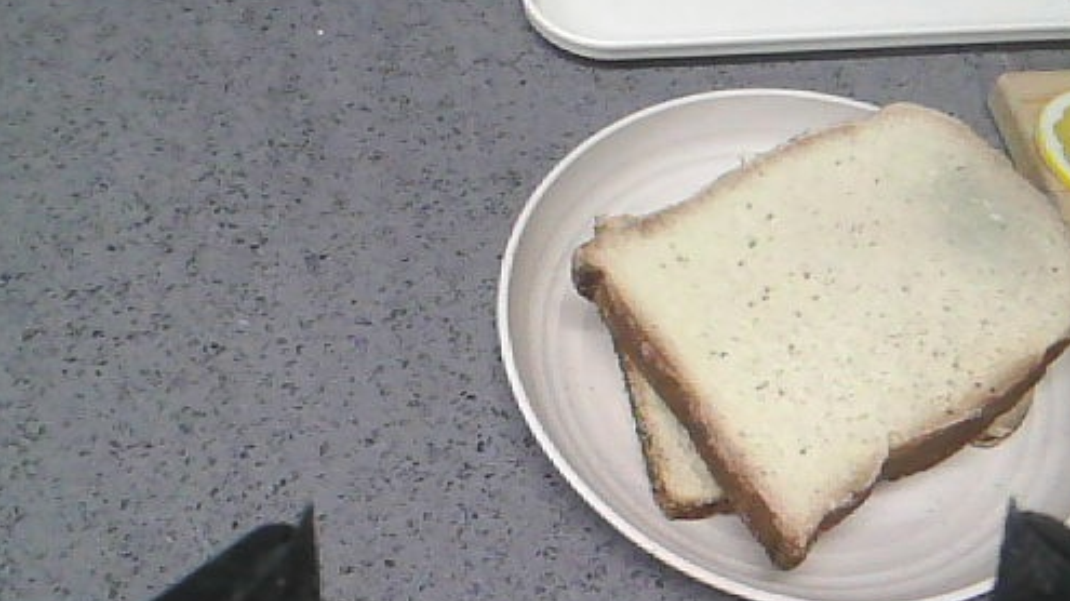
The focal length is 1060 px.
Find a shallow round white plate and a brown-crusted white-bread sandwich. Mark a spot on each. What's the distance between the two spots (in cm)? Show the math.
Shallow round white plate: at (919, 548), depth ≈ 31.7 cm
Brown-crusted white-bread sandwich: at (861, 295), depth ≈ 30.8 cm
Offset in the image plane ≈ 7.8 cm
Depth offset = 31.7 - 30.8 = 0.9 cm
Straight-line distance = √(offset in the image plane² + depth offset²) = √(7.8² + 0.9²) = 7.9 cm
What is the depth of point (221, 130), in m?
0.381
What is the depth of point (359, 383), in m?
0.331
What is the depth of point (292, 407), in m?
0.324
